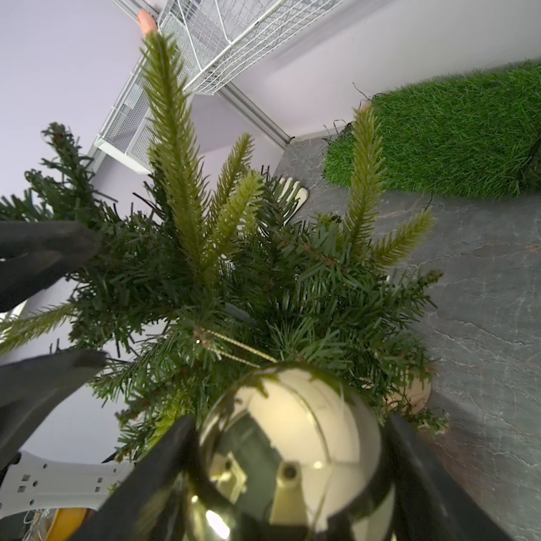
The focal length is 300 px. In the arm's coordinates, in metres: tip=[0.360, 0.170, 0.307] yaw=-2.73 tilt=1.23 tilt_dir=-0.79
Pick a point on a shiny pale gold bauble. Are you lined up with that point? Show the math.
Shiny pale gold bauble: pixel (291, 435)
Going straight down, the gripper lands at: (288, 435)
Error right in the image ~ 0.018 m
Error up in the image ~ -0.004 m
Image right, in the arm's axes = (cos(yaw), sin(yaw)) = (cos(-2.73), sin(-2.73)) = (-0.916, -0.400)
Image up, in the arm's axes = (-sin(yaw), cos(yaw)) = (0.400, -0.916)
Move = error right * image right + error up * image up = 0.018 * (-0.916, -0.400) + (-0.004) * (0.400, -0.916) = (-0.018, -0.004) m
Target = tip + move = (0.360, 0.170) + (-0.018, -0.004) = (0.342, 0.166) m
Distance to move = sqrt((-0.018)**2 + (-0.004)**2) = 0.018 m
Lined up (within 0.02 m)? 0.018 < 0.02, so yes
